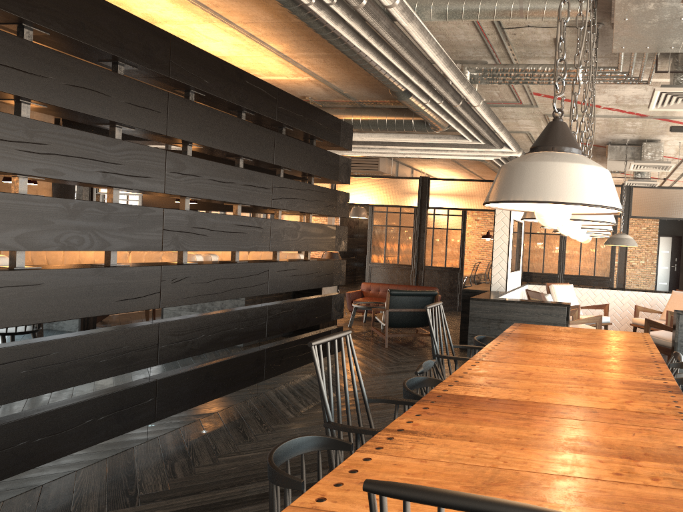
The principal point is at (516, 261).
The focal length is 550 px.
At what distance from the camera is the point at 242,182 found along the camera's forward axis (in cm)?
450

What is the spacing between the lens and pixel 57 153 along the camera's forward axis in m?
2.97

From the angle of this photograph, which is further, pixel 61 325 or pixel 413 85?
pixel 413 85

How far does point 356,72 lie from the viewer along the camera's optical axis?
551cm

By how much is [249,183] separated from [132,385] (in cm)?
178

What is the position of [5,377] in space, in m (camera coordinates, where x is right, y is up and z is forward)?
(-2.56, -0.58, 2.78)

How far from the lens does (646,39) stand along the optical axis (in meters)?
3.65

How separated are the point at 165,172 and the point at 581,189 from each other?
3.52 metres

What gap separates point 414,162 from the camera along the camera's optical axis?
11536 millimetres

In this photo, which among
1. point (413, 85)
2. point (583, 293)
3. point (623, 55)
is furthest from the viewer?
point (583, 293)

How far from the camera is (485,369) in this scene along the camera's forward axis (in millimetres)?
2987

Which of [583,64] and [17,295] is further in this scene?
[583,64]

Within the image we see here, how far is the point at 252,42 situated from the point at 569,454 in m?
4.64

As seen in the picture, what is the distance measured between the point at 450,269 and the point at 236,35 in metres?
7.70

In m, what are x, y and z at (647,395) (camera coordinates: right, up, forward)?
(0.62, -0.63, 2.61)

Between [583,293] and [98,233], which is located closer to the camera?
[98,233]

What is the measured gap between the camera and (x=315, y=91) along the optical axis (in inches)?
248

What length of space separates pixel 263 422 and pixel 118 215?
1825 mm

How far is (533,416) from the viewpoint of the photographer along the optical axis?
220cm

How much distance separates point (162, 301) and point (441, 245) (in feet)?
27.4

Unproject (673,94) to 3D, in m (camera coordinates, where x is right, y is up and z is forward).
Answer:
(1.23, 1.32, 4.38)

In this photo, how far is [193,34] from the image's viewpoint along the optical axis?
469 centimetres

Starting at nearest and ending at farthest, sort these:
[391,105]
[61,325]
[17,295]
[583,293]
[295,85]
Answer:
[17,295]
[61,325]
[295,85]
[391,105]
[583,293]
